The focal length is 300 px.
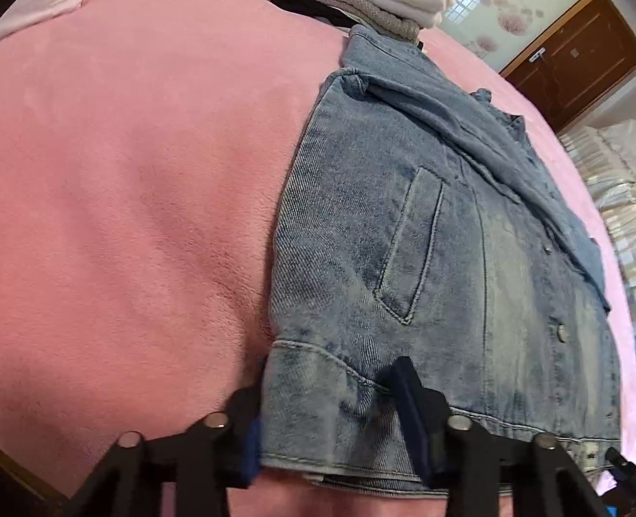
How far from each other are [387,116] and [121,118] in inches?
7.77

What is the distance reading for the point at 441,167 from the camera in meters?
0.23

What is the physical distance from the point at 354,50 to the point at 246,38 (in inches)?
5.11

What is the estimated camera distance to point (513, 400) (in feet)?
0.48

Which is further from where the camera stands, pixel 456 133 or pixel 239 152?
pixel 456 133

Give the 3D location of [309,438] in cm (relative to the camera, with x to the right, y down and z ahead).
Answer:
(-0.3, 5.5, 8.1)

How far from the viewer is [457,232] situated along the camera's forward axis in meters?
0.19

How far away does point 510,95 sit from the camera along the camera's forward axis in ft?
2.95

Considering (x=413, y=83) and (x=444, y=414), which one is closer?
(x=444, y=414)

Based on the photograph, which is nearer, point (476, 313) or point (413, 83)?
point (476, 313)

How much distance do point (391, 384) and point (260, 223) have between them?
8.9 cm

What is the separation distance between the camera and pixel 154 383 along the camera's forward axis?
0.287 feet

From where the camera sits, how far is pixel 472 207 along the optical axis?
0.712 ft

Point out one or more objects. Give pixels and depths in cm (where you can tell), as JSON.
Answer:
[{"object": "pink plush bed", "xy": [105, 191], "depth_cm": 10.8}, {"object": "brown door", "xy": [575, 60]}, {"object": "denim jacket", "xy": [433, 261], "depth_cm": 16.5}]

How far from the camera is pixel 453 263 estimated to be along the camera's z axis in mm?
173

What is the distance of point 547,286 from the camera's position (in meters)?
0.23

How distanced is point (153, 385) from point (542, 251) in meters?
0.35

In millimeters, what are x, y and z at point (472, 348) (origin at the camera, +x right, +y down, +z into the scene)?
(88, 50, 149)
